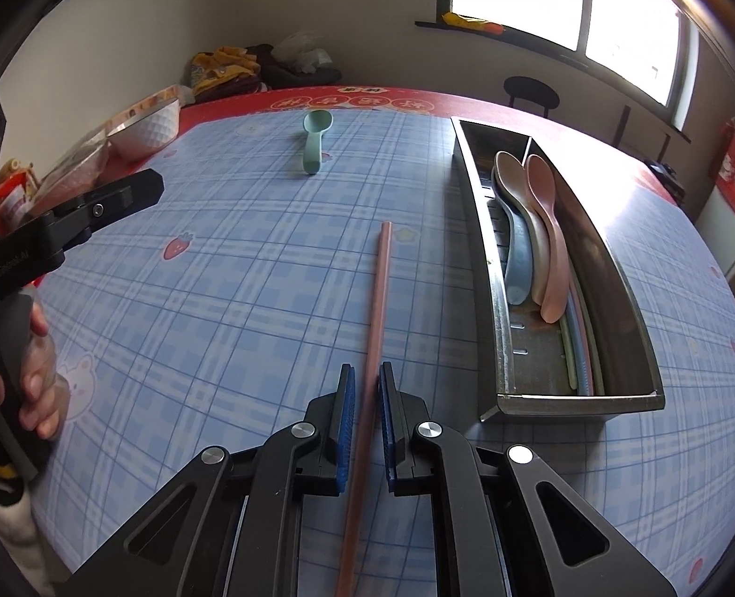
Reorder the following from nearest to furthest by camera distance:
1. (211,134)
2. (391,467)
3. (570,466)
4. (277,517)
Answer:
1. (277,517)
2. (391,467)
3. (570,466)
4. (211,134)

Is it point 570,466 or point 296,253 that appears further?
point 296,253

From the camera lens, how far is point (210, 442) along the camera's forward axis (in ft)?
0.353

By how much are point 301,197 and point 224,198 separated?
74 mm

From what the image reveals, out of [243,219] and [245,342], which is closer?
[245,342]

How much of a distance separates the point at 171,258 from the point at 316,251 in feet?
0.378

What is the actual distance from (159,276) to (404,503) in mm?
207

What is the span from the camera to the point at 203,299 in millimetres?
157

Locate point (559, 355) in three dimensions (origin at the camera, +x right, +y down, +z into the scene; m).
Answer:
(0.107, 0.031, 0.134)

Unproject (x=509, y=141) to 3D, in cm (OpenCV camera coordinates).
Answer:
(15.0, -16.7, 24.8)

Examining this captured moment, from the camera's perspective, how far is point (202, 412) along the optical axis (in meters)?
0.116

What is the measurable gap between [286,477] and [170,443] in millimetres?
96

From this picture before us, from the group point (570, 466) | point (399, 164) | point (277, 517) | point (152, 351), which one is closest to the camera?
point (277, 517)

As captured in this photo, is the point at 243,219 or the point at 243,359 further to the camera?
the point at 243,219

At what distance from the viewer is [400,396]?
0.310 feet

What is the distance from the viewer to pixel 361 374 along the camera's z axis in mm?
131

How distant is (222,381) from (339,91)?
56.4 cm

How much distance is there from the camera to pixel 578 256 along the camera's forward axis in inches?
6.44

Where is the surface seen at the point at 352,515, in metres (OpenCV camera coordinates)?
(-0.006, 0.086, 0.092)

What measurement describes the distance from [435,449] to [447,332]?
84 mm

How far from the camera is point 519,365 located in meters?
0.131

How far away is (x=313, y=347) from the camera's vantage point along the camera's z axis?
0.139 m

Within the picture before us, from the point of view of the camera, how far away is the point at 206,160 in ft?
0.943
